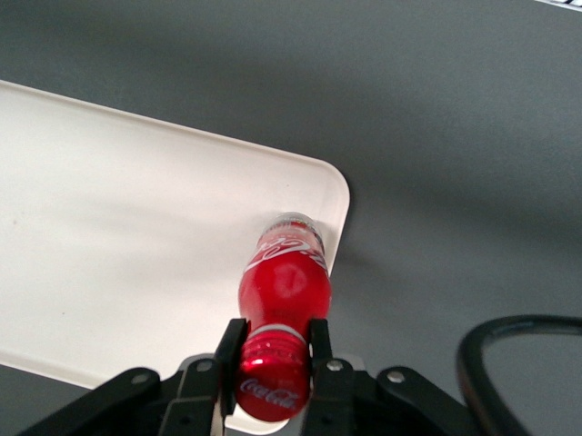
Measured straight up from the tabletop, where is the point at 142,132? 0.0 centimetres
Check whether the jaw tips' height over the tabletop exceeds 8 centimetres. yes
